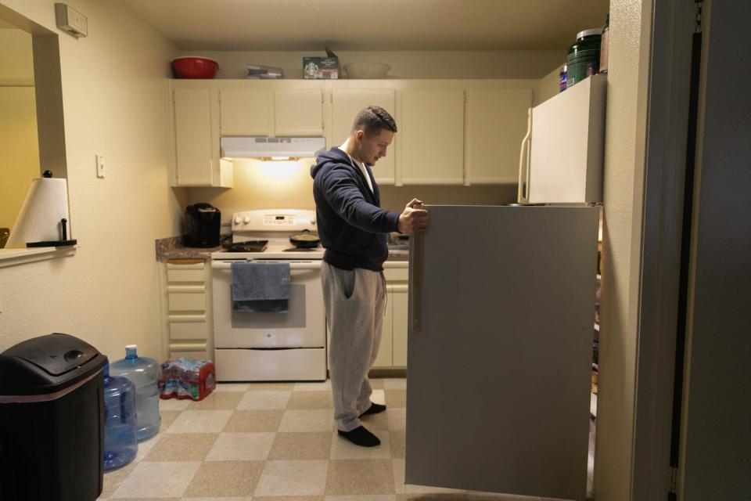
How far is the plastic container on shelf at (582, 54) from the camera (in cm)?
163.7
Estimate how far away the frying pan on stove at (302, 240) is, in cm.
311.7
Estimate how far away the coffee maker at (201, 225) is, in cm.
312.7
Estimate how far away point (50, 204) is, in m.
1.93
